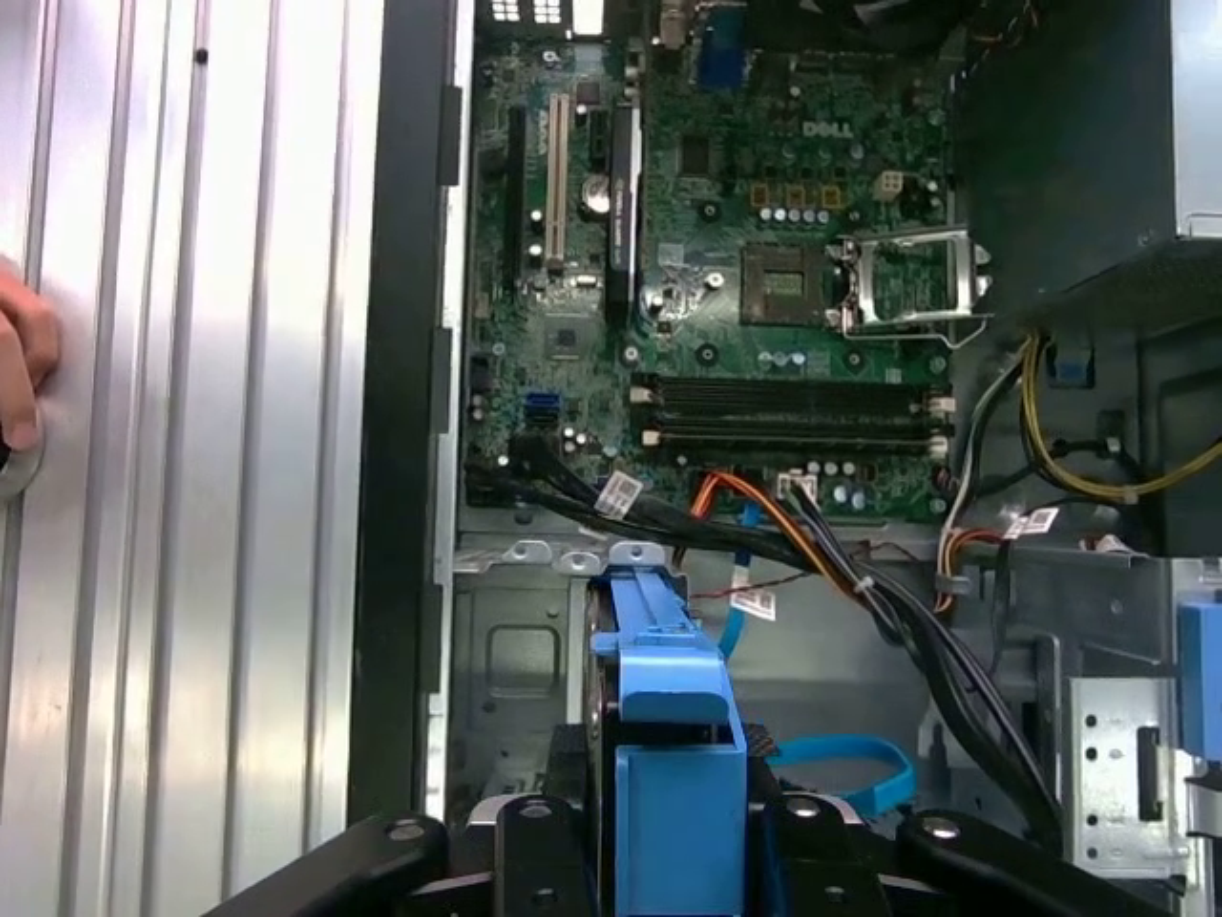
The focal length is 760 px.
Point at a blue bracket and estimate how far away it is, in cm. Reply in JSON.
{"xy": [1198, 616], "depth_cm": 22.8}
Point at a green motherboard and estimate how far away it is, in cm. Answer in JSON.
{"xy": [770, 167], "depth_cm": 38.9}
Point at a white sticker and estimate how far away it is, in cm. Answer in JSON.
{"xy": [621, 488], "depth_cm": 30.6}
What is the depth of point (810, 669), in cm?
39.3
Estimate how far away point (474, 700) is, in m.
0.381
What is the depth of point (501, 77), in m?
0.390
